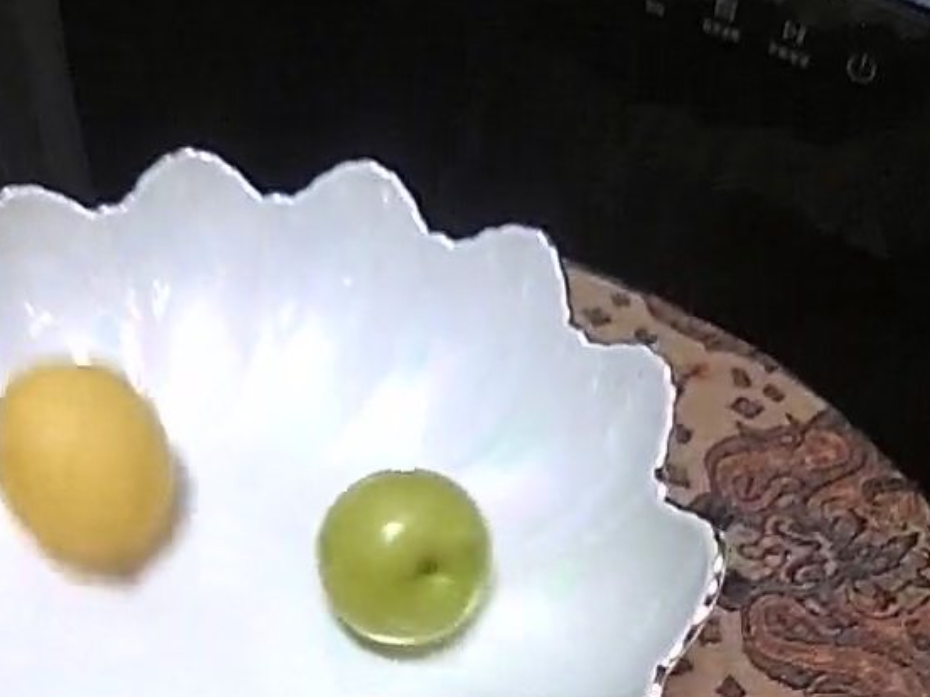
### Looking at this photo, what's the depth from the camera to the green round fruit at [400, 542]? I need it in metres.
0.272 m

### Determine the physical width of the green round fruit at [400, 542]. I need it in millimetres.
46 mm

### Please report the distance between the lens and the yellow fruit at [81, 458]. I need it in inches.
10.8 in

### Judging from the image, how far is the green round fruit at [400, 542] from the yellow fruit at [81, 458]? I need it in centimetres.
9.0 cm

